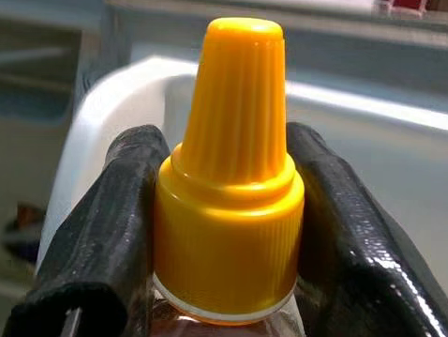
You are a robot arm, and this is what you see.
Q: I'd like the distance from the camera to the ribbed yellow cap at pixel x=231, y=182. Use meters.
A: 0.063 meters
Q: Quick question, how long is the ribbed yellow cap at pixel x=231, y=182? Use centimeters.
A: 5.5 centimeters
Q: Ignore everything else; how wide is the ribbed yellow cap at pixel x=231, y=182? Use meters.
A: 0.027 meters
